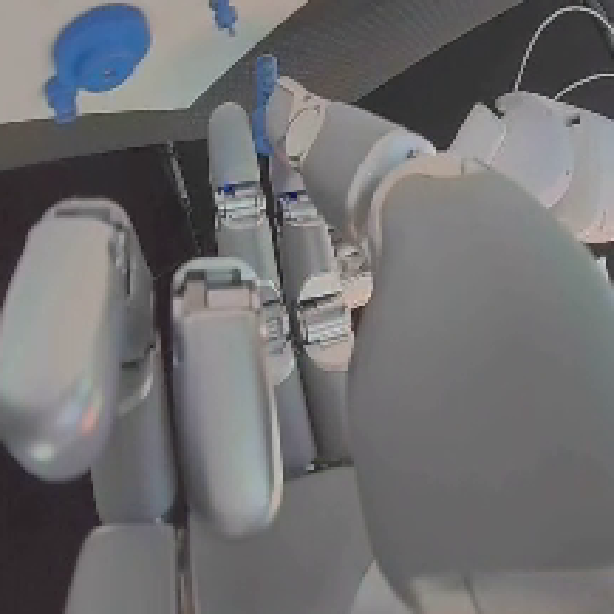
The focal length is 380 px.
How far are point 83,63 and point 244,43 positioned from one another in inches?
6.24

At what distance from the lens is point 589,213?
0.270 meters

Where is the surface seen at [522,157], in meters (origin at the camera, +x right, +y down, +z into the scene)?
(0.165, -0.091, 0.252)

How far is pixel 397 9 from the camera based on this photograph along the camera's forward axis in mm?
374

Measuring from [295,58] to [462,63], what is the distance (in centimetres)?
41.9

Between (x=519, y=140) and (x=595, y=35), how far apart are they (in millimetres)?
550

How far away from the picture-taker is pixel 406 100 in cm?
70.0

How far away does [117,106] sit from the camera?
0.291 m

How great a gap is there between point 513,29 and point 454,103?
0.169 meters

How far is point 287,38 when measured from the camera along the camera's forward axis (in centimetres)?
33.3

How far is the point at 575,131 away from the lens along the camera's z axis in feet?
0.861

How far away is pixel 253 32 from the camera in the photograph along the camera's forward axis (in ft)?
0.957

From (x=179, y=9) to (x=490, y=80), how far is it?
62.3cm

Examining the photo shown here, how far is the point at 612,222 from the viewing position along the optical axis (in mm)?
284

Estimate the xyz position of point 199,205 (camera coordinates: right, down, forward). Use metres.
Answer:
(-0.310, -0.223, 1.061)

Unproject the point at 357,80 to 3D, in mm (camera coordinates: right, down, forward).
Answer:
(78, -302, 585)

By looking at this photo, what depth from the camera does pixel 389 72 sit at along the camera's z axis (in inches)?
24.56

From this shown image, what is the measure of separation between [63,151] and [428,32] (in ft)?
1.649
